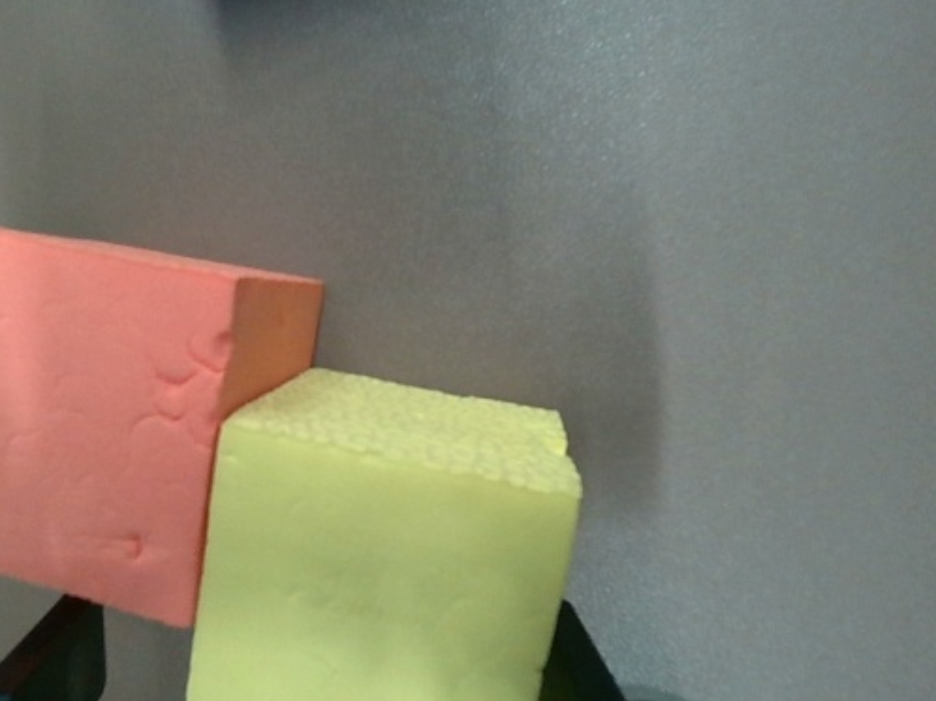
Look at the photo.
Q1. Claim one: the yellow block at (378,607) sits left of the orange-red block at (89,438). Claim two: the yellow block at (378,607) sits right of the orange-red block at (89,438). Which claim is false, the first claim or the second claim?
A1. The first claim

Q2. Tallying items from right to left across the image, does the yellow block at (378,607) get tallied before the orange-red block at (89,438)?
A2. Yes

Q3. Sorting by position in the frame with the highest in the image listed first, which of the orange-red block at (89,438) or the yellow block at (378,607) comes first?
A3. The orange-red block

